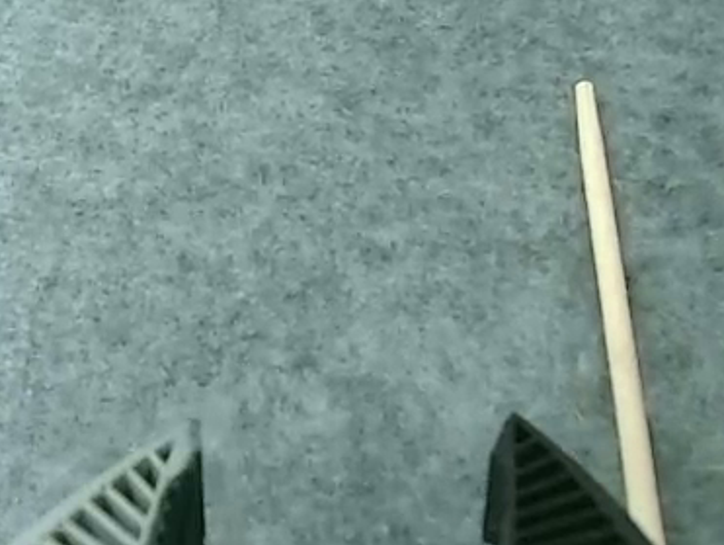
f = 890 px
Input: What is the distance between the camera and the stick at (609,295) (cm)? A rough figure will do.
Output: About 21 cm.
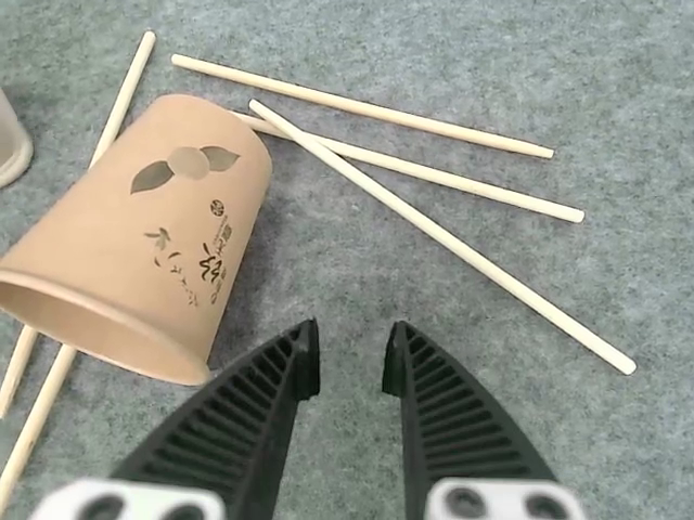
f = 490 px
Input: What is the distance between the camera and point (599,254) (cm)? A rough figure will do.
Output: About 20 cm.
